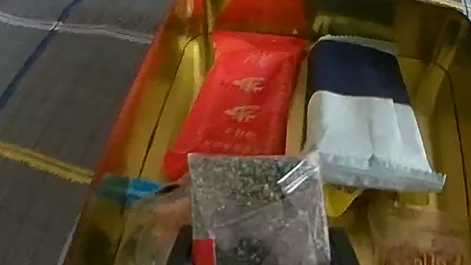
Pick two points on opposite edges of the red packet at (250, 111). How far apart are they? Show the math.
Actual size: about 5.1 cm
Edge pixels: (195, 100), (287, 120)
Size in pixels = sqrt((287 - 195)^2 + (120 - 100)^2) = 94 px
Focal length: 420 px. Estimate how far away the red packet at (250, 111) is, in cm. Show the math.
Depth = focal length * actual size / size in pixels = 420 * 5.1 / 94 = 22.8 cm
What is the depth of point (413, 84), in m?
0.258
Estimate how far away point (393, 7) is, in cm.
23.7
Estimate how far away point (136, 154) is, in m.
0.202
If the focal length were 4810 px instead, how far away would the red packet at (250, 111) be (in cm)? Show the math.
Depth = focal length * actual size / size in pixels = 4810 * 5.1 / 94 = 261.0 cm
